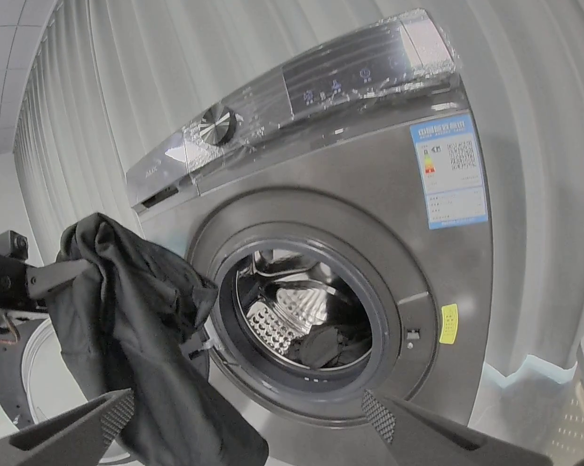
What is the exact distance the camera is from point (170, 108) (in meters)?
0.842

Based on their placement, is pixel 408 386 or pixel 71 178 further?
pixel 71 178

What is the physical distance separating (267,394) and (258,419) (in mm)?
107

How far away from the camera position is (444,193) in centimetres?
24.9

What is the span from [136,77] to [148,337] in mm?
1203

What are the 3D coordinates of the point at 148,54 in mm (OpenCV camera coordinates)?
(-557, -795, 816)

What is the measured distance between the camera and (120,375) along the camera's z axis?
0.144 m

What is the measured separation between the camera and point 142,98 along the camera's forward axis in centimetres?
87.8

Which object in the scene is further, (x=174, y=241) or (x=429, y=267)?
(x=174, y=241)

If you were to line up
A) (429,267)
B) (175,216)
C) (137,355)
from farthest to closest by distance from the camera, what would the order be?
(175,216) > (429,267) > (137,355)

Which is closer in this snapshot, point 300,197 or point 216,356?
point 300,197

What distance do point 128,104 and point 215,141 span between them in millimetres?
997

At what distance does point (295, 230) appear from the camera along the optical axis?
34.2 cm

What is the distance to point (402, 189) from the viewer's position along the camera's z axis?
10.47 inches

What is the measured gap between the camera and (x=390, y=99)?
24.5cm

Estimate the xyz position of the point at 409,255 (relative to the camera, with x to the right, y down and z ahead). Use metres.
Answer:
(0.140, 0.023, 0.283)

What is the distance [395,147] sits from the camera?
0.258m

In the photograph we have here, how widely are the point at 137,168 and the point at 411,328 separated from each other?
0.554 meters

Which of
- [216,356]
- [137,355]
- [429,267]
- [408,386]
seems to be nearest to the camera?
[137,355]

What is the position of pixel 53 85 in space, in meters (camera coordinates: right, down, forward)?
(-1.777, -1.295, 1.227)

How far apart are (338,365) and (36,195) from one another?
345.0 centimetres

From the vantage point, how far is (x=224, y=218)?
1.260ft
